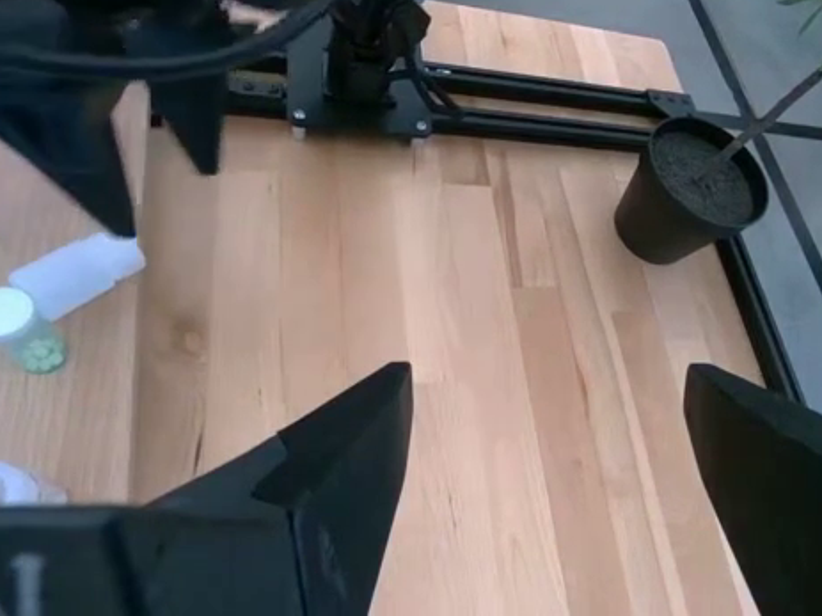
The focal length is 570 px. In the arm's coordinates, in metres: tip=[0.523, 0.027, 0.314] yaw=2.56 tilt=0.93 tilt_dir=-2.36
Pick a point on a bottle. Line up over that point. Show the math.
Bottle: at (0, 315)
Spot straight below the gripper: (379, 563)
Error right in the image ≈ -0.207 m
Error up in the image ≈ 0.091 m
Image right, in the arm's axes = (cos(yaw), sin(yaw)) = (cos(2.56), sin(2.56)) = (-0.836, 0.549)
Image up, in the arm's axes = (-sin(yaw), cos(yaw)) = (-0.549, -0.836)
Move = error right × image right + error up × image up = -0.207 × (-0.836, 0.549) + 0.091 × (-0.549, -0.836) = (0.123, -0.190) m
New position = tip + move = (0.523, 0.027) + (0.123, -0.190) = (0.646, -0.163) m
Length of the move = √(0.123² + (-0.190)²) = 0.226 m
Lined up to begin with (within 0.02 m)? 0.226 ≥ 0.02, so no
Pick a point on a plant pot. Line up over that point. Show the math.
Plant pot: at (675, 215)
Spot straight below the gripper: (379, 563)
Error right in the image ≈ 0.214 m
Error up in the image ≈ 0.273 m
Image right, in the arm's axes = (cos(yaw), sin(yaw)) = (cos(2.56), sin(2.56)) = (-0.836, 0.549)
Image up, in the arm's axes = (-sin(yaw), cos(yaw)) = (-0.549, -0.836)
Move = error right × image right + error up × image up = 0.214 × (-0.836, 0.549) + 0.273 × (-0.549, -0.836) = (-0.329, -0.111) m
New position = tip + move = (0.523, 0.027) + (-0.329, -0.111) = (0.194, -0.084) m
Length of the move = √((-0.329)² + (-0.111)²) = 0.347 m
Lined up to begin with (within 0.02 m)? 0.347 ≥ 0.02, so no
